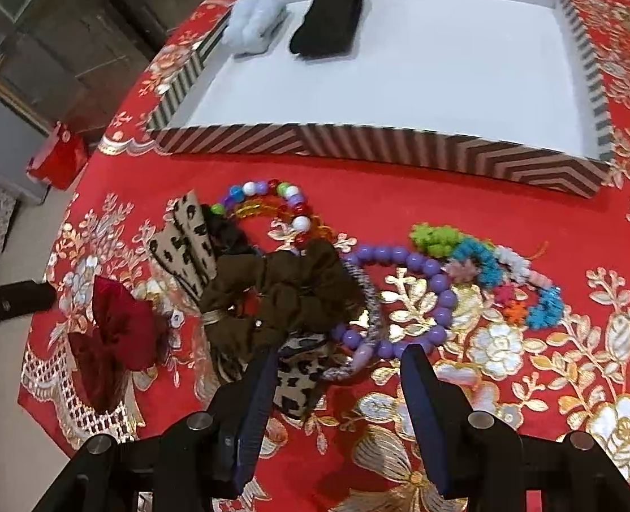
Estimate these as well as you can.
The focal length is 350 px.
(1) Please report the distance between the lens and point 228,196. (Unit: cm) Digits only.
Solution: 22.6
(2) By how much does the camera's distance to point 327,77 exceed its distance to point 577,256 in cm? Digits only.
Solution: 10.3
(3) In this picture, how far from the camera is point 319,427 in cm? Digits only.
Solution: 16.6
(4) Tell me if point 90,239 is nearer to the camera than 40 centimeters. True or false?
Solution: True
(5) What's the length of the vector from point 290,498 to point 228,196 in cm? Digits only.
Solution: 19.0
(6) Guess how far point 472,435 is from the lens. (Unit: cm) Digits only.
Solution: 6.7
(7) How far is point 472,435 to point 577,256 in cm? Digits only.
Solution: 14.0
